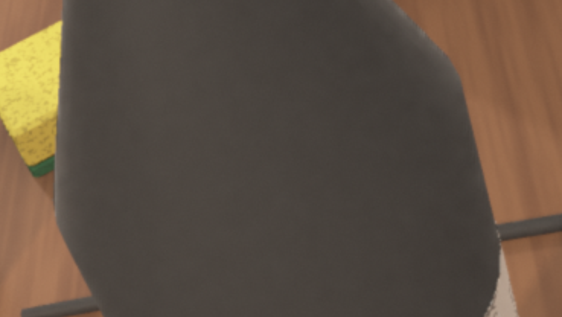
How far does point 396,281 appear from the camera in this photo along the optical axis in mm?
234

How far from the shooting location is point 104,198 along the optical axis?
0.231m

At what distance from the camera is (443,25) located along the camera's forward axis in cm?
57.4

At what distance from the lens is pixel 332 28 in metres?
0.222
